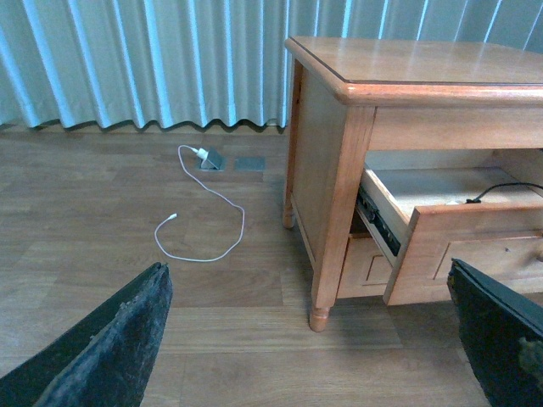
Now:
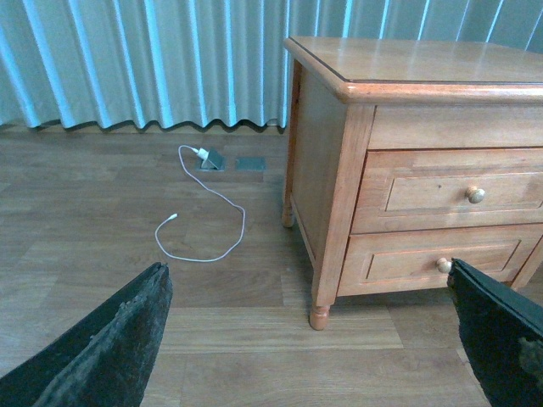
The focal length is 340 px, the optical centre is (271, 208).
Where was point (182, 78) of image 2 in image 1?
[182, 78]
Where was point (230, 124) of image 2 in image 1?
[229, 123]
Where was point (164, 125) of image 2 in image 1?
[163, 125]
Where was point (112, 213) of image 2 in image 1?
[111, 213]
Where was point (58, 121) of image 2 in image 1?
[58, 121]
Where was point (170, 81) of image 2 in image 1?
[170, 81]
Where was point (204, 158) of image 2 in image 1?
[204, 158]
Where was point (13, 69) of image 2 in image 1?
[12, 68]
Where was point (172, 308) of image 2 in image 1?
[172, 308]
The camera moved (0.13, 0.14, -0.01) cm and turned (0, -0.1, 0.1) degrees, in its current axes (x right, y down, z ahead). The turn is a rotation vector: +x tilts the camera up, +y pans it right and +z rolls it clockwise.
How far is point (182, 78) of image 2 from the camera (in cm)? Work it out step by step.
In image 1: (182, 78)
Lens distortion: small
With the camera's turn undone = (182, 78) rotated by (0, 0.1, -0.1) degrees = (182, 78)
Parallax in x = 182 − 182 = 0 px, too small to triangulate
Depth by eye ≈ 152.6 cm
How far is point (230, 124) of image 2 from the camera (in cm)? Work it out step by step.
In image 1: (229, 123)
Lens distortion: small
With the camera's turn undone = (229, 123) rotated by (0, 0.1, -0.1) degrees = (229, 123)
Parallax in x = 229 − 230 = -1 px, too small to triangulate
Depth by eye ≈ 165.3 cm
